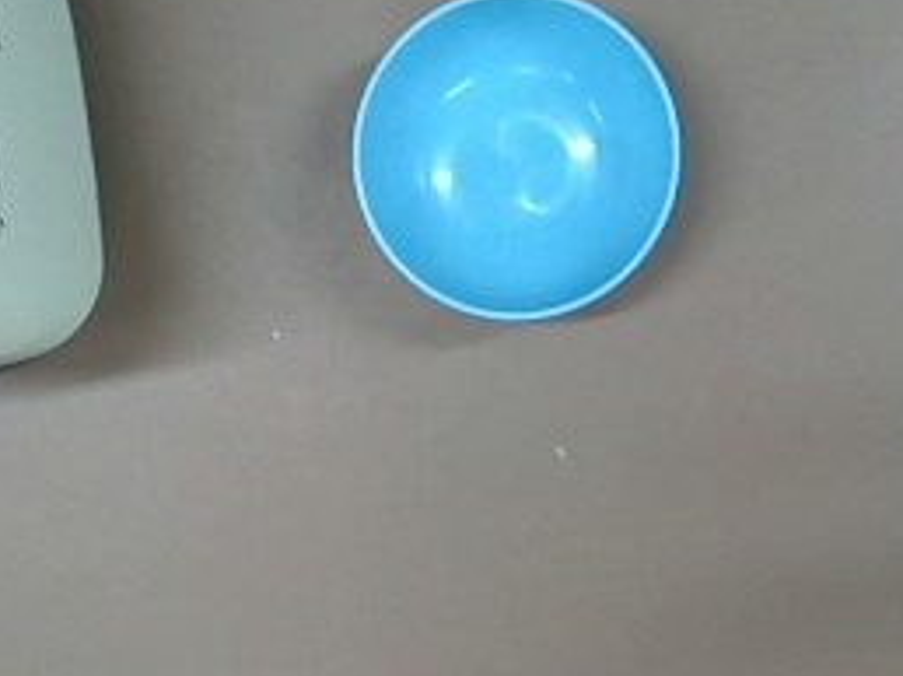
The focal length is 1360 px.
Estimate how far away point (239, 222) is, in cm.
61.2
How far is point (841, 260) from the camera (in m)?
0.612
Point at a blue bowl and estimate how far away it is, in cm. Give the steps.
Pixel: (519, 120)
Endpoints: (355, 152), (680, 152)
Apparent span = 680 − 355 = 325 px
Real span ≈ 13.7 cm
Depth = focal length × real span / apparent span = 1360 × 13.7 / 325 = 57.3 cm
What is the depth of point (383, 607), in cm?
63.0
